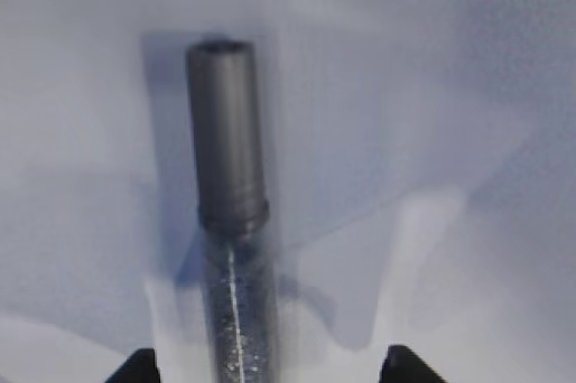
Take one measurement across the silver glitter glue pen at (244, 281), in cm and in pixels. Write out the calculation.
True size: about 1.5 cm
Opposite edges: (205, 284), (272, 279)
Size in the image = sqrt((272 - 205)^2 + (284 - 279)^2) = 67 px
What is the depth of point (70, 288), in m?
0.122
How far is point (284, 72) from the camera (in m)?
0.101
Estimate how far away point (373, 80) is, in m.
0.102
